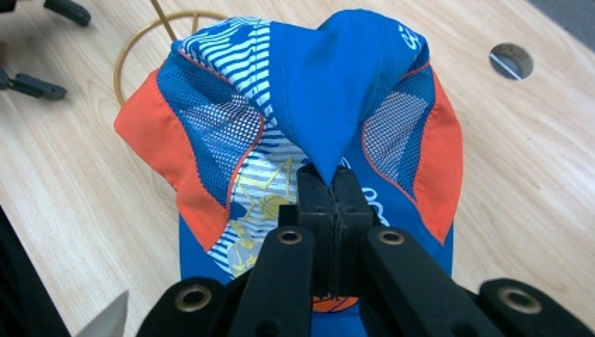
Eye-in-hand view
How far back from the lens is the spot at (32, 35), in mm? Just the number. 341
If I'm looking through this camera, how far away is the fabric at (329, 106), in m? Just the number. 0.115
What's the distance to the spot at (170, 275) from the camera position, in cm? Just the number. 26.7
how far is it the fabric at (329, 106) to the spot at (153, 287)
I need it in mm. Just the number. 239
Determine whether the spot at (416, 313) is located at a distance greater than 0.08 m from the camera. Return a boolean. False
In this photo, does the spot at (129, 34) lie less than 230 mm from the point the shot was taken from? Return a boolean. False
